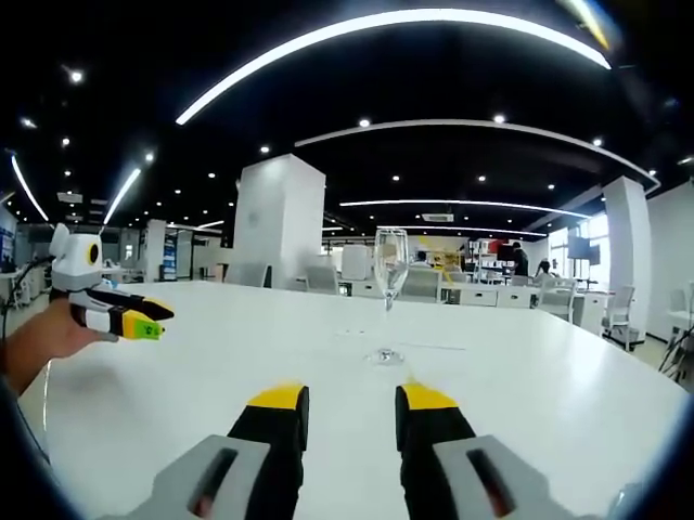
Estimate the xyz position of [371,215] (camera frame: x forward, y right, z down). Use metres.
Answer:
(5.222, 0.512, -1.438)

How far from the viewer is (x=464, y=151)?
2.84 m

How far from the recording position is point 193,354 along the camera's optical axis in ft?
1.05

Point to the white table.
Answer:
[564,390]

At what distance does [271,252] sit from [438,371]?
283.4cm

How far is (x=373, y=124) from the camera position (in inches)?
92.71

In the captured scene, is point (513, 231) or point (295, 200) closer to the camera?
point (295, 200)

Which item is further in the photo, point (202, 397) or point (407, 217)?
point (407, 217)

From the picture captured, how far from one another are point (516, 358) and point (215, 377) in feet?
1.70

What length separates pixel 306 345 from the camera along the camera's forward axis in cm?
44.1

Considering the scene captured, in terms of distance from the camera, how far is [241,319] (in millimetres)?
597

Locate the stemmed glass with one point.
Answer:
(390, 290)

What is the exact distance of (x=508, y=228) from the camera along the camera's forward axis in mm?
4849

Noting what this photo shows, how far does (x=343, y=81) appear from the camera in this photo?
1713mm

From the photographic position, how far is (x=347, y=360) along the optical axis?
0.38 metres

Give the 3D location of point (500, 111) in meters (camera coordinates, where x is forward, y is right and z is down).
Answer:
(1.676, 1.732, -1.904)

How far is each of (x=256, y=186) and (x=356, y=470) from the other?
131.80 inches

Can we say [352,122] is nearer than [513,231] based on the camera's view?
Yes

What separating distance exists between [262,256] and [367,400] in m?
2.93
